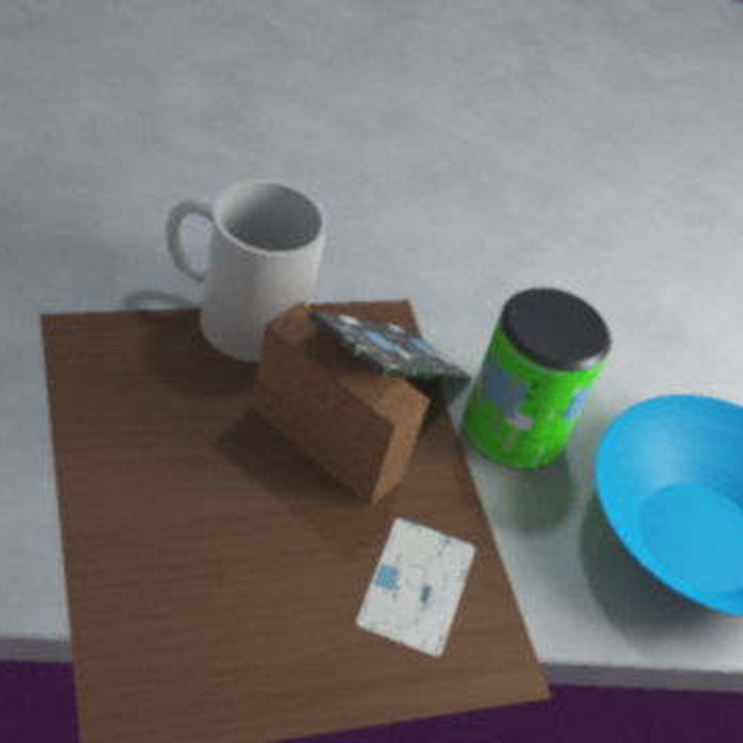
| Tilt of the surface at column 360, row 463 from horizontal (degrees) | 90 |
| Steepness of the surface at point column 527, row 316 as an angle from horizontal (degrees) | 0 |
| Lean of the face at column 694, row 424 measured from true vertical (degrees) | 43 |
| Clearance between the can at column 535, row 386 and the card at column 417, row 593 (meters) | 0.071 |
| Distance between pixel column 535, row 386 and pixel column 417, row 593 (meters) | 0.149 |
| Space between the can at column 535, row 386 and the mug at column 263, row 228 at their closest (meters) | 0.127 |
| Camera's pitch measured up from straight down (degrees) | 43 |
